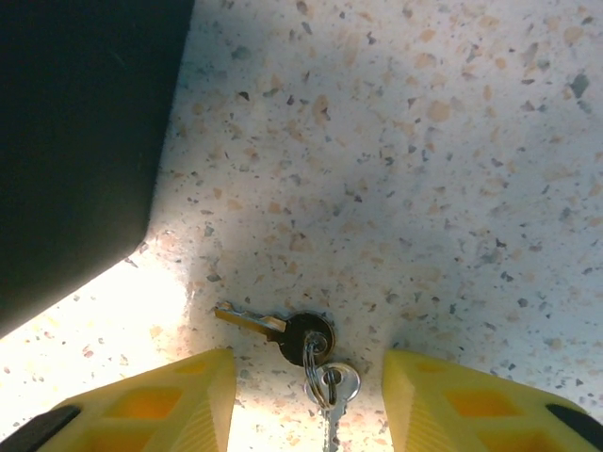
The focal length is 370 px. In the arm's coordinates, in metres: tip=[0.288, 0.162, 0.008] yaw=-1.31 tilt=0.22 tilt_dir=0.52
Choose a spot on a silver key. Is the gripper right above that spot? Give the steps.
Silver key: at (334, 390)
Spot straight below the gripper: (308, 366)
Error right in the picture ~ 0.007 m
Error up in the picture ~ -0.006 m
Picture right, in the arm's axes = (cos(yaw), sin(yaw)) = (cos(-1.31), sin(-1.31)) = (0.258, -0.966)
Picture up, in the arm's axes = (-sin(yaw), cos(yaw)) = (0.966, 0.258)
Move = error right * picture right + error up * picture up = 0.007 * (0.258, -0.966) + (-0.006) * (0.966, 0.258) = (-0.004, -0.008) m
Target = tip + move = (0.288, 0.162) + (-0.004, -0.008) = (0.284, 0.154) m
Distance to move = sqrt((-0.004)**2 + (-0.008)**2) = 0.009 m
Lined up (within 0.02 m)? 0.009 < 0.02, so yes
